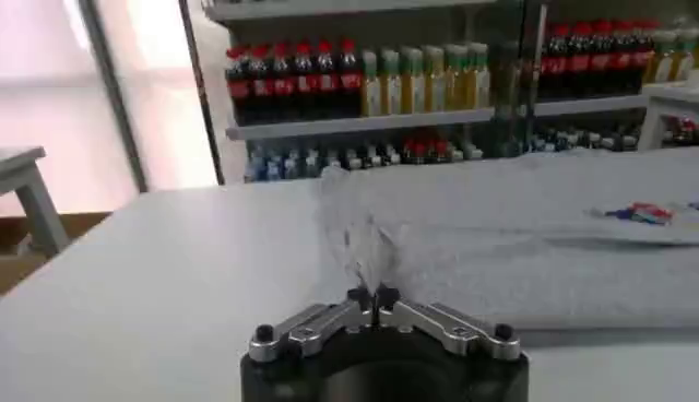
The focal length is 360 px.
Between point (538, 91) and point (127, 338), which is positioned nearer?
point (127, 338)

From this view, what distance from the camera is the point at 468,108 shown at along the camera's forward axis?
1212mm

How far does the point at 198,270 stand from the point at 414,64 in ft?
3.430

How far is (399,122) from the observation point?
46.62 inches

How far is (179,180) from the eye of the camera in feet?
6.170

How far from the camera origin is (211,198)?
446 mm

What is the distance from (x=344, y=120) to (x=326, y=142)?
0.257m

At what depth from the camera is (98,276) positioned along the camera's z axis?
0.300 metres

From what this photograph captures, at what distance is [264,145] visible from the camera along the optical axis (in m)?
1.450

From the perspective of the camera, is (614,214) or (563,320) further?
(614,214)

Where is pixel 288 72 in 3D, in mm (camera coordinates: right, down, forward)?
(-195, -419, 1135)

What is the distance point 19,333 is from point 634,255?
0.445 metres

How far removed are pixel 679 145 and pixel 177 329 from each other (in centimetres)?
171.1

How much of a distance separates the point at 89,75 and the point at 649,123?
7.305 ft

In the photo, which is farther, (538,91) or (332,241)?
(538,91)

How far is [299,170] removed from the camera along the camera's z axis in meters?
1.257

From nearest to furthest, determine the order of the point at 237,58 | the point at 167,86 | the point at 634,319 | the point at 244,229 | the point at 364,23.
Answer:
the point at 634,319 < the point at 244,229 < the point at 237,58 < the point at 364,23 < the point at 167,86

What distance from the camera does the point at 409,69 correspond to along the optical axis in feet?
3.848

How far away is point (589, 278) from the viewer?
0.253m

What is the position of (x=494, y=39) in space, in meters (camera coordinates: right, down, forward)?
(0.464, -0.535, 1.156)

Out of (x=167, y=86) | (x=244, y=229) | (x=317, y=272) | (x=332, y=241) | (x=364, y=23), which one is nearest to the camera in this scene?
(x=317, y=272)

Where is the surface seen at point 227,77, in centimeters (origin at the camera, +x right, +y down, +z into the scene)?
(-38.7, -40.5, 113.1)

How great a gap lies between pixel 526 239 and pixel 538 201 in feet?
0.293
